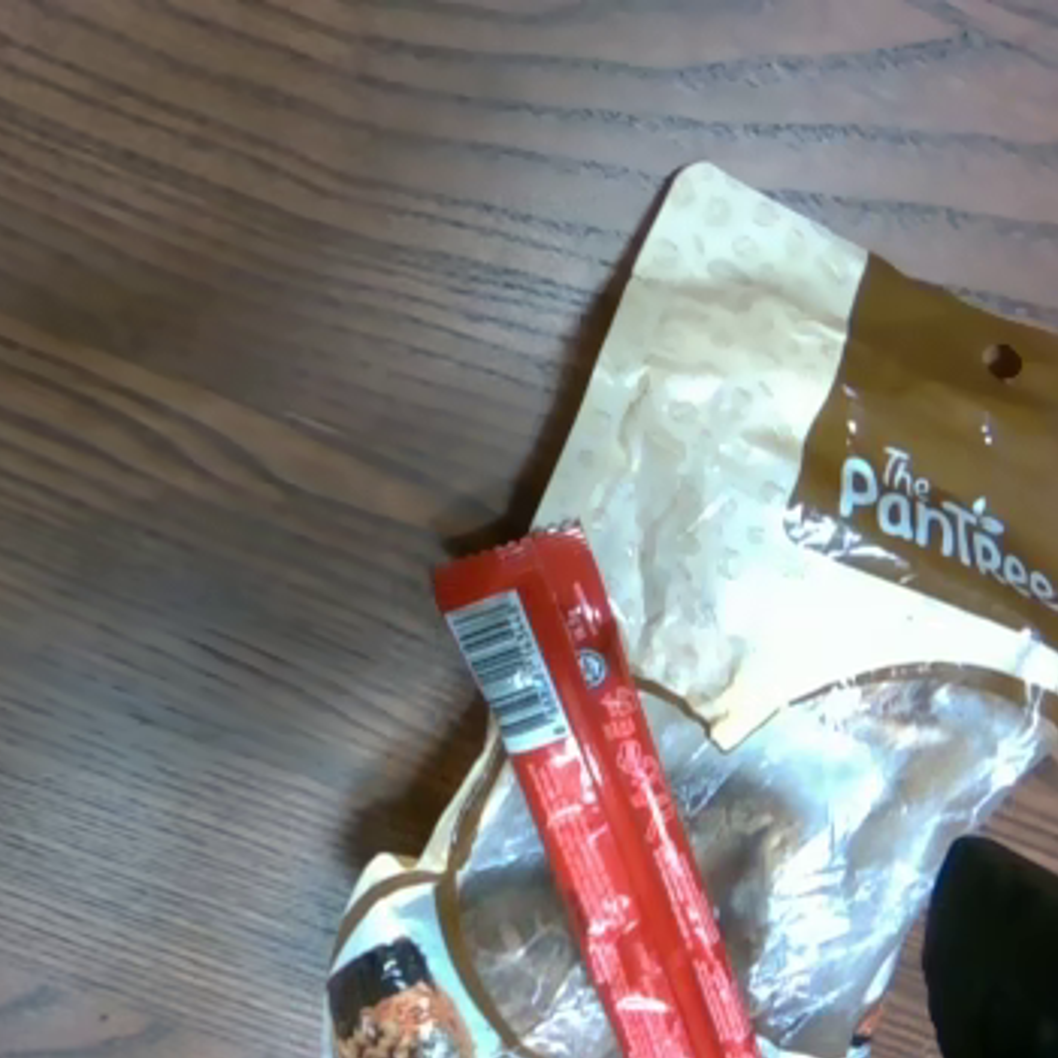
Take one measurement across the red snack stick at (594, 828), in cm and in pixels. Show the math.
Physical size ≈ 2.7 cm
Opposite edges: (546, 845), (670, 803)
Apparent size = √((670 − 546)² + (845 − 803)²) = 131 px
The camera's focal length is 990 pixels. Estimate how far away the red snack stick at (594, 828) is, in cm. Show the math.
Distance from the camera = focal length × physical size / apparent size = 990 × 2.7 / 131 = 20.4 cm
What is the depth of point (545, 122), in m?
0.194
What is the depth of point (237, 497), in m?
0.216
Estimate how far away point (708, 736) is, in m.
0.208
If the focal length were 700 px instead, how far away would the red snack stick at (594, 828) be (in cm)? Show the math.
Distance from the camera = focal length × physical size / apparent size = 700 × 2.7 / 131 = 14.4 cm
